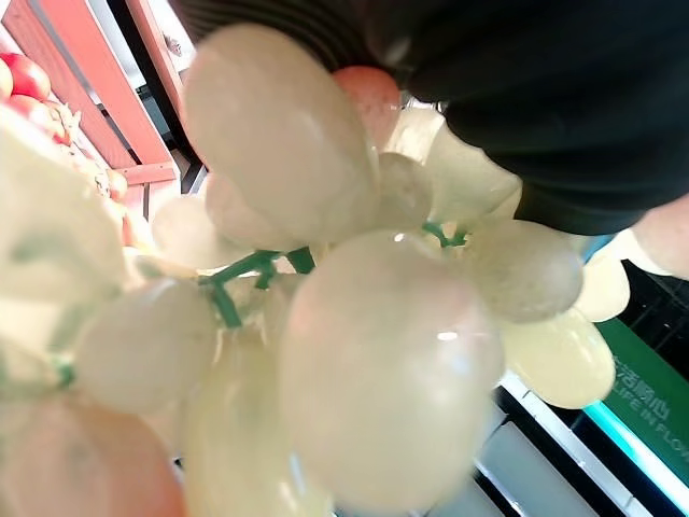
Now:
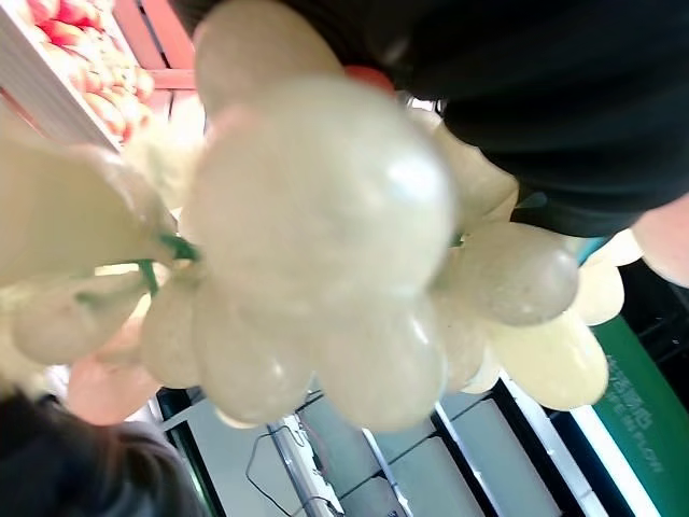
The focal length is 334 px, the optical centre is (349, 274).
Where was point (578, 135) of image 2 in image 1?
on the gripper
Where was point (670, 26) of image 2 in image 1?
on the gripper
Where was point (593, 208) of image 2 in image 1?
on the gripper
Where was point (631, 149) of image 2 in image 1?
on the gripper
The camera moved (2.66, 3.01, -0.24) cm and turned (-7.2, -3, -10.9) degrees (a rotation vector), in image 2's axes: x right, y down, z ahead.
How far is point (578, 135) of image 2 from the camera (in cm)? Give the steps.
Same point in image 1: it moves with the camera, so can't triangulate
Depth: about 5.3 cm
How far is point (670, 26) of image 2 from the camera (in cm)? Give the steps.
Same point in image 1: it moves with the camera, so can't triangulate
Depth: about 3.8 cm
